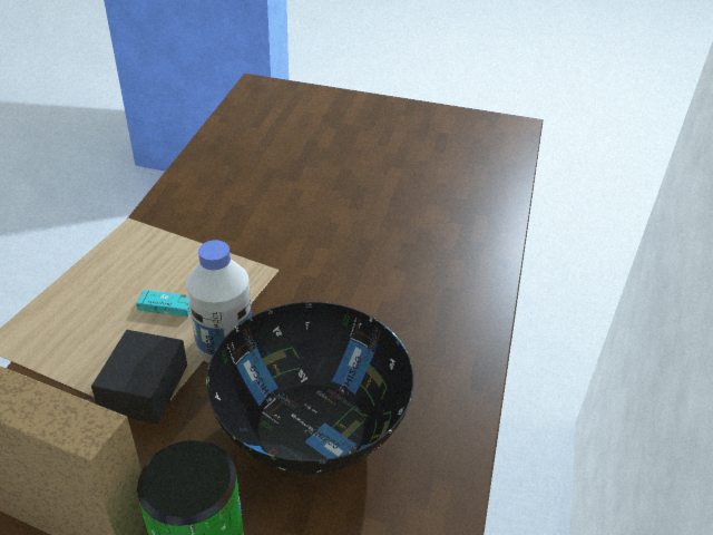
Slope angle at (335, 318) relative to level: 73 degrees
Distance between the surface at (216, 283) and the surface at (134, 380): 4.8 inches
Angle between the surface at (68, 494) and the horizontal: 90 degrees
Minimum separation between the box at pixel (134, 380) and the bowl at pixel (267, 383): 2.4 inches
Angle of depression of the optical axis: 41 degrees
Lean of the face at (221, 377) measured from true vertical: 22 degrees
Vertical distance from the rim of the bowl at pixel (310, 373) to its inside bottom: 3.0 inches
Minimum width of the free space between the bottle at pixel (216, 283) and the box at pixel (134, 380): 0.6 inches
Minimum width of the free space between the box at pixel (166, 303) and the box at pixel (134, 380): 2.6 inches
